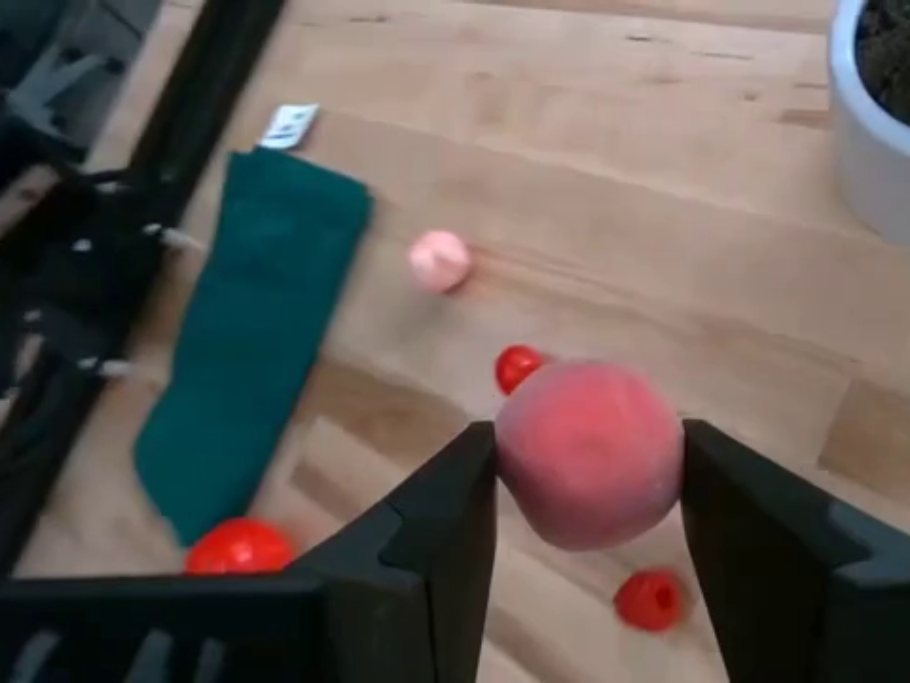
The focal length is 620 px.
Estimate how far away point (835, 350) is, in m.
0.24
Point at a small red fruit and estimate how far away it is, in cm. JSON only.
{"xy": [649, 600], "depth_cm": 23.1}
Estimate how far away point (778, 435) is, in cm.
24.4
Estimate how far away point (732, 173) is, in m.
0.28
